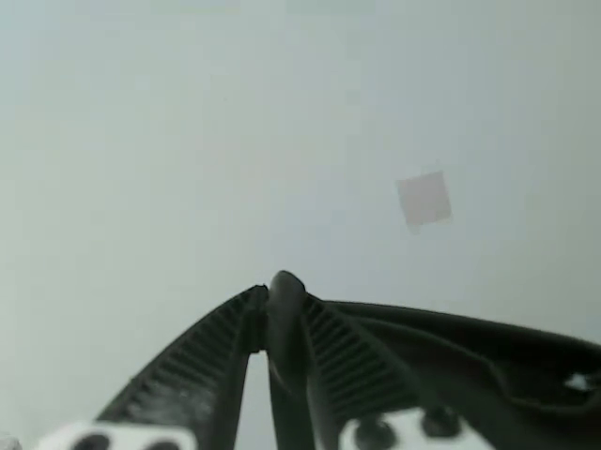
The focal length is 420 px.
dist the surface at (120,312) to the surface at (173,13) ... 36 centimetres
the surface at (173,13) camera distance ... 49 centimetres
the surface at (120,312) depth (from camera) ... 52 centimetres
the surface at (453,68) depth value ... 51 centimetres
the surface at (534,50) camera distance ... 51 centimetres
